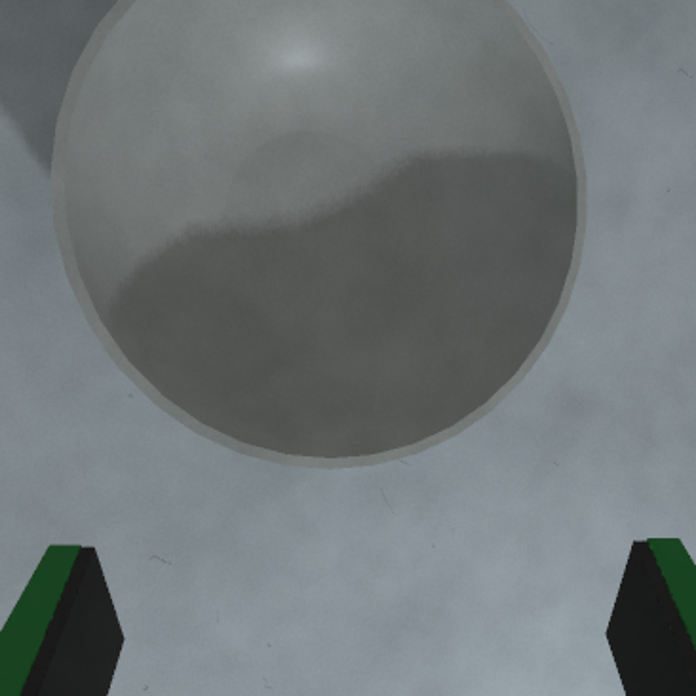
The fingertips would draw level with the bowl at pixel <320, 213> after a forward move of 0.150 m.
Right now, the point at <683, 407> is 0.210 m from the gripper tips.
The z-distance from the camera to the point at <276, 77> is 0.219 m.
Relative to the end effector, the bowl at pixel <320, 213> falls on the left.
